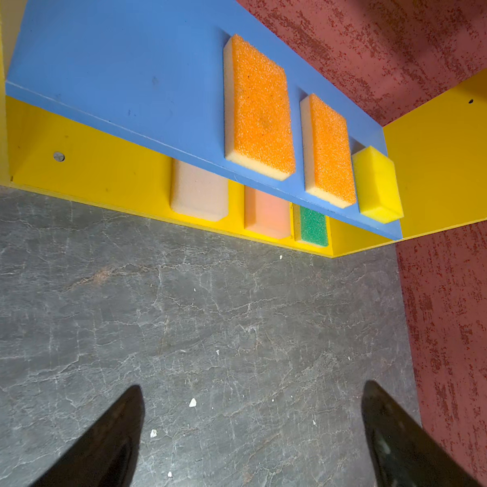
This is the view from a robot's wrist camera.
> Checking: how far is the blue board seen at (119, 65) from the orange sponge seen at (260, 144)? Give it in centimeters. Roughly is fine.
12cm
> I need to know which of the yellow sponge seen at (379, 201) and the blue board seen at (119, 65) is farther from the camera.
The yellow sponge
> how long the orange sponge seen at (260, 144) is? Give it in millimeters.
117mm
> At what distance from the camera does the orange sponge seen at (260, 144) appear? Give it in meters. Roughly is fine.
0.24m
